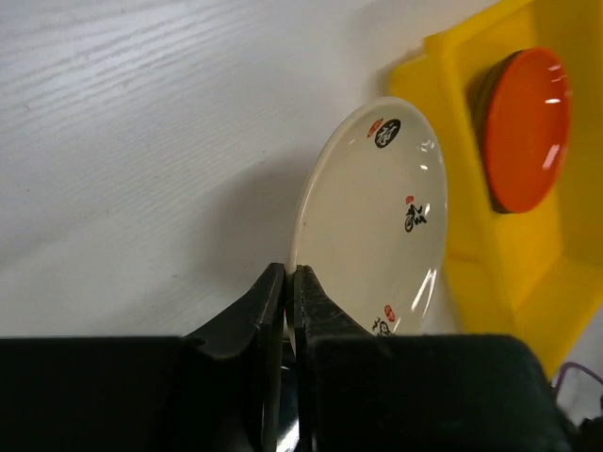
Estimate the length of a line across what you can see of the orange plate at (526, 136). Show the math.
Actual size ≈ 14.8 cm
Opposite edges: (517, 212), (536, 47)
Size in the image = √((536 − 517)² + (212 − 47)²) = 166 px
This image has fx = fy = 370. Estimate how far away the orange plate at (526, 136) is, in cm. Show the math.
Distance from the camera = focal length × actual size / size in the image = 370 × 14.8 / 166 = 33.0 cm
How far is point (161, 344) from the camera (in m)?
0.034
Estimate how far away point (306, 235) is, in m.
0.153
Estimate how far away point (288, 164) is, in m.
0.244
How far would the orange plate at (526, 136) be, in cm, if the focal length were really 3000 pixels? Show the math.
Distance from the camera = focal length × actual size / size in the image = 3000 × 14.8 / 166 = 267.5 cm
